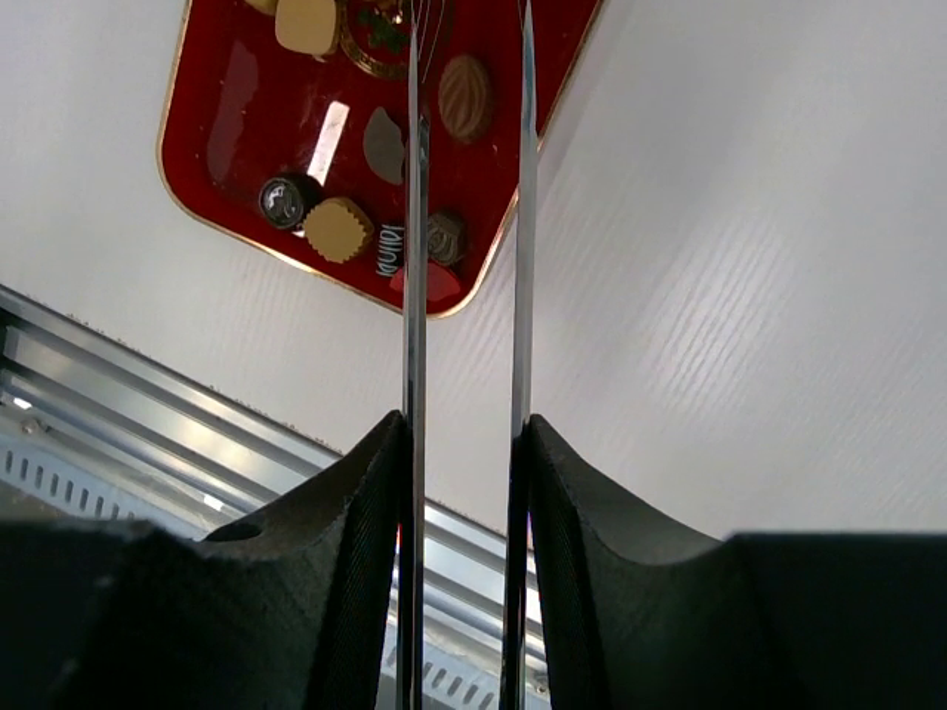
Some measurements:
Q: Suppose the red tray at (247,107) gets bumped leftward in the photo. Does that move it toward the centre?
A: no
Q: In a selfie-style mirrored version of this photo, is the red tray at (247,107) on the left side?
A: no
